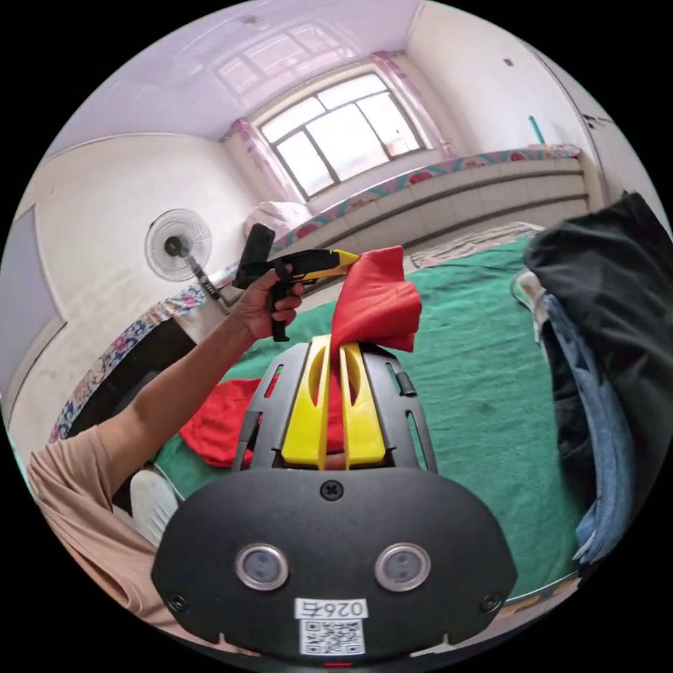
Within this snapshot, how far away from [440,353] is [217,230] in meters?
3.101

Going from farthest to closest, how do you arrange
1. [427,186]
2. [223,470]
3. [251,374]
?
[427,186], [251,374], [223,470]

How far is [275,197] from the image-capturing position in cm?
303.6

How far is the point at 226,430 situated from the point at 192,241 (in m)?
1.383

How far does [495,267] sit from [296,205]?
11.404ft

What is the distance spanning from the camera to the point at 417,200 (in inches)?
45.03

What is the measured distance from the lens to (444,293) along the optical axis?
0.524 m

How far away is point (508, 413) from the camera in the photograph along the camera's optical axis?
0.741 feet

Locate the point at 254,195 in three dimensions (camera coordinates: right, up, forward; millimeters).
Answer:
(-1645, 2841, 3021)

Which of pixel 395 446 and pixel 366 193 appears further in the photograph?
pixel 366 193

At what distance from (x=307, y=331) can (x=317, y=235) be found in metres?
1.026

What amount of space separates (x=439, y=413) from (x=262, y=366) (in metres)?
0.668

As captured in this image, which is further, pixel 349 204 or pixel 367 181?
pixel 367 181

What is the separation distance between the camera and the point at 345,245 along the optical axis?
1.438m

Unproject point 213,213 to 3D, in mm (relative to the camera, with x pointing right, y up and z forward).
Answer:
(-1829, 1880, 2183)

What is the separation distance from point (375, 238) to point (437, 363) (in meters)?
1.304

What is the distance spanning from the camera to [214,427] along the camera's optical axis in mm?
542

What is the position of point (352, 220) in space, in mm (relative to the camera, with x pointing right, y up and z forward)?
(98, 906, 1310)

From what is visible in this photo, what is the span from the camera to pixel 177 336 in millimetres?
1327

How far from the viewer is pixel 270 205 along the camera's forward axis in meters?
2.395

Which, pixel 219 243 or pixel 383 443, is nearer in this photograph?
pixel 383 443

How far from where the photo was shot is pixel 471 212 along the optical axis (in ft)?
3.587

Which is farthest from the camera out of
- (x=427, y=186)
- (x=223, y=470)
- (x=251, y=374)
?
(x=427, y=186)
